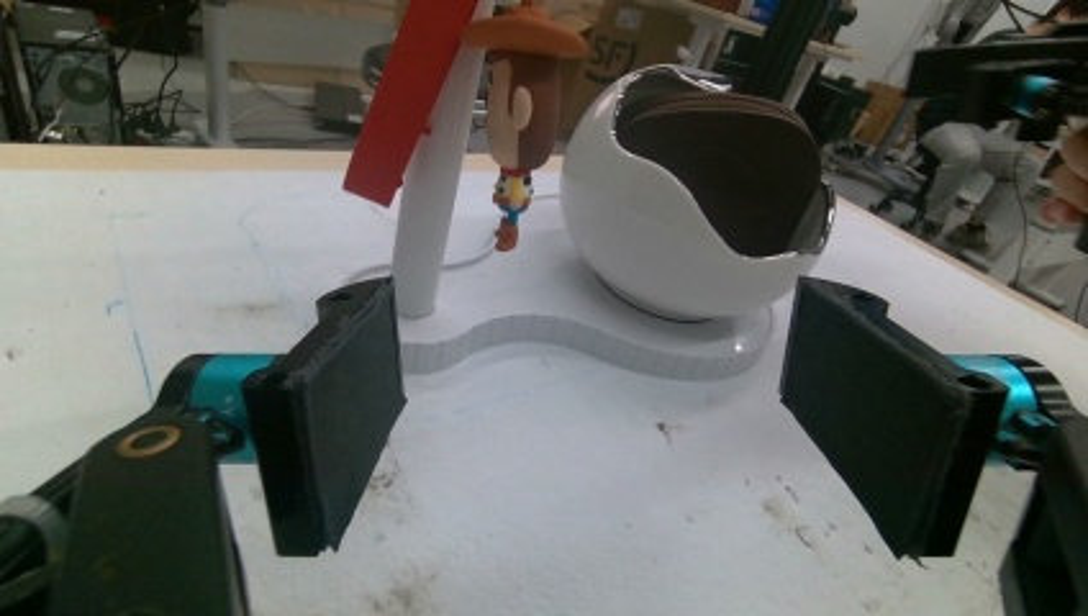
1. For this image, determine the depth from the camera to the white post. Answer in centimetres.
~20.6 centimetres
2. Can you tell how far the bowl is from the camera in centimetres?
~22.3 centimetres
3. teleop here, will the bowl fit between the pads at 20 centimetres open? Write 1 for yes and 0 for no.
1
